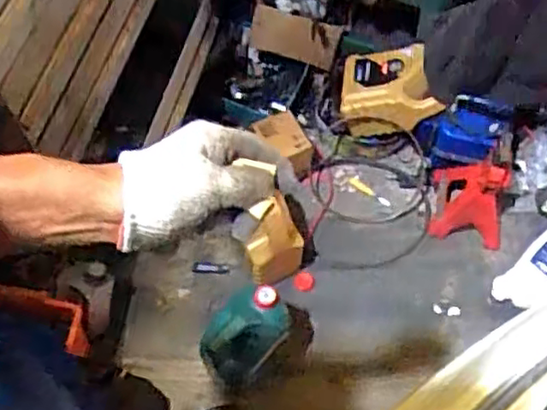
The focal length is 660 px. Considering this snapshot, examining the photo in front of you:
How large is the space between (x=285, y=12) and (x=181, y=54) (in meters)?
0.296

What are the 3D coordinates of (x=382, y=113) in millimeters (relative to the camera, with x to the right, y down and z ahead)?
(255, -215, 1527)

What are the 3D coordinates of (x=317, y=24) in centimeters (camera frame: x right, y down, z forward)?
(10.8, -44.7, 161.8)

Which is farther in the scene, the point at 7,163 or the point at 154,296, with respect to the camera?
the point at 154,296

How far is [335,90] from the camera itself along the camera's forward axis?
166.7cm

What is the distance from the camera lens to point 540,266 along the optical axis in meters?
1.455

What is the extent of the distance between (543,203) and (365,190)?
430 millimetres

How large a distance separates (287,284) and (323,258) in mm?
102

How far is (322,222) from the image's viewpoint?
5.217 ft

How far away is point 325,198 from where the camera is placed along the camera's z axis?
164.2cm

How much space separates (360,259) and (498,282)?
0.318 metres

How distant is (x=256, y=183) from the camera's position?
487mm

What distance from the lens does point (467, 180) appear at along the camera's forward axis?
153.6 cm

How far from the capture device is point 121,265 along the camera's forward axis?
4.450 ft

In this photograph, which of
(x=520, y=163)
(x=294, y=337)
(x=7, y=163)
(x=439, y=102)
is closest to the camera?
(x=7, y=163)

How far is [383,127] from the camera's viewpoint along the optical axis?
1560 mm

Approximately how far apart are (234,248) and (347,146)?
0.388 meters

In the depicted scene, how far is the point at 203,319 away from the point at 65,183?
1066 mm

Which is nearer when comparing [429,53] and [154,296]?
[154,296]

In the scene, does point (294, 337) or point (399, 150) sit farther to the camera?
point (399, 150)

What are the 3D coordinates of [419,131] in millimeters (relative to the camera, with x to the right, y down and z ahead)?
(348, -176, 1554)

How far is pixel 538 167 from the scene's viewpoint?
1625 mm

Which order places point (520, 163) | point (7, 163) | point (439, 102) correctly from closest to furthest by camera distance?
point (7, 163), point (439, 102), point (520, 163)
